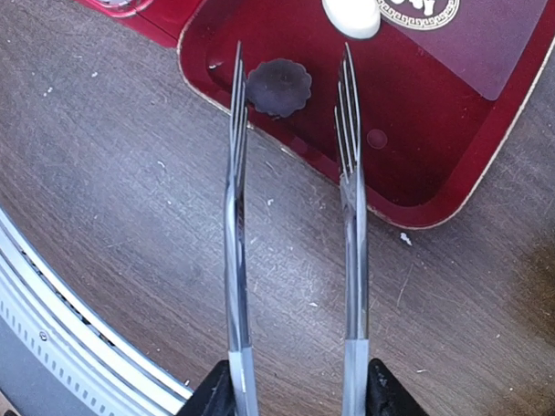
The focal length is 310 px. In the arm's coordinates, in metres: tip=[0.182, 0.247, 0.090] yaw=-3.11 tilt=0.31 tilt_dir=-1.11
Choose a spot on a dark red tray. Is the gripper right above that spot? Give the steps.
Dark red tray: at (445, 91)
Spot straight below the gripper: (317, 286)
Error right in the picture: about 0.070 m
Error up in the picture: about 0.108 m
Picture right, in the arm's axes = (cos(yaw), sin(yaw)) = (cos(-3.11), sin(-3.11)) = (-1.000, -0.032)
Picture up, in the arm's axes = (-sin(yaw), cos(yaw)) = (0.032, -1.000)
Move = error right * picture right + error up * picture up = 0.070 * (-1.000, -0.032) + 0.108 * (0.032, -1.000) = (-0.067, -0.110) m
New position = tip + move = (0.182, 0.247) + (-0.067, -0.110) = (0.115, 0.137) m
Distance to move = sqrt((-0.067)^2 + (-0.110)^2) = 0.129 m
Lined up (within 0.02 m)? 0.129 >= 0.02, so no
